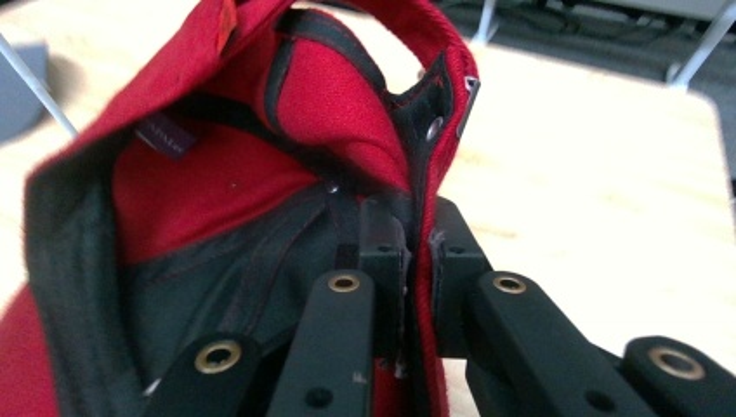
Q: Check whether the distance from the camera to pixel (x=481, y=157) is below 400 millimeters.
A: yep
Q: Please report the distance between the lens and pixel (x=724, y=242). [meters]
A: 0.260
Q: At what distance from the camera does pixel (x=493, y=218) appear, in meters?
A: 0.272
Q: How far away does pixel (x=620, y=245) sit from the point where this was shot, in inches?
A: 10.1
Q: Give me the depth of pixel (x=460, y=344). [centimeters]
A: 8.1
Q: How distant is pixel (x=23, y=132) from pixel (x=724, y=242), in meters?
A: 0.557
